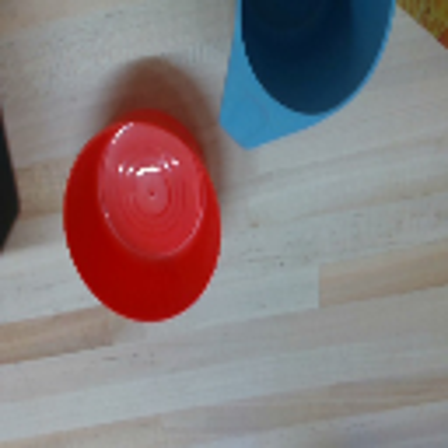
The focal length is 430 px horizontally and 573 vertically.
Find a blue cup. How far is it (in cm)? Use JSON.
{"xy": [295, 64], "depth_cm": 28.5}
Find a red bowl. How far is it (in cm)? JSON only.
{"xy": [141, 222], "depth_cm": 37.0}
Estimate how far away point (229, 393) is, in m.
0.438
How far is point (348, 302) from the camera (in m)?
0.400
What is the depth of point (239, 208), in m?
0.369
